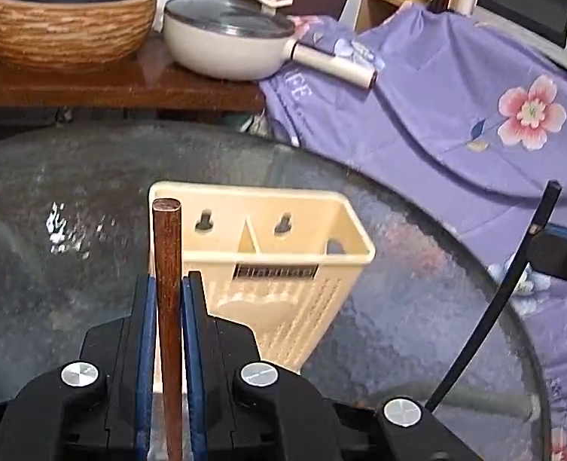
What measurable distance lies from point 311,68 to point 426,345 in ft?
2.136

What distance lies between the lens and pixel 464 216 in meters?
0.872

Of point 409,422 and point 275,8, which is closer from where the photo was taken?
point 409,422

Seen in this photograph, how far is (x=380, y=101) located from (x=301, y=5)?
326mm

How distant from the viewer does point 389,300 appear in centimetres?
51.4

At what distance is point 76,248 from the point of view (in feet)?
1.477

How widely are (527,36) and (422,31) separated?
29.5 centimetres

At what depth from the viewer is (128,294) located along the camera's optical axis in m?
0.423

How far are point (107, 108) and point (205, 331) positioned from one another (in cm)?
80.2

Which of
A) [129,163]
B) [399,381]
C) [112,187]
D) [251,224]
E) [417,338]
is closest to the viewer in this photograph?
[251,224]

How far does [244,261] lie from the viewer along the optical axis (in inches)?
10.64

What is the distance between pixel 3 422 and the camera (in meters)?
0.063

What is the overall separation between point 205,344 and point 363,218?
1.823 feet

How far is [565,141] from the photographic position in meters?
0.787

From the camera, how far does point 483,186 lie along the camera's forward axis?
0.861 meters

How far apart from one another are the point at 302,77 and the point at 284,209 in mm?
664

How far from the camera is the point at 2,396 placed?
298 mm

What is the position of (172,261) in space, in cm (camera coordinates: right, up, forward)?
(-2.8, -0.8, 11.5)

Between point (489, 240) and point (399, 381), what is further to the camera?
point (489, 240)

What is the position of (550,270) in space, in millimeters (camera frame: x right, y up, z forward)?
(120, -21, 179)

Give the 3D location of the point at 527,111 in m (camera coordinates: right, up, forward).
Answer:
(0.532, 0.222, 0.862)

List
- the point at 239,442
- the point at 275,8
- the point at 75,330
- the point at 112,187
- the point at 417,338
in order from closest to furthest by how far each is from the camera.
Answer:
the point at 239,442 → the point at 75,330 → the point at 417,338 → the point at 112,187 → the point at 275,8

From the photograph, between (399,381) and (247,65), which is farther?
(247,65)
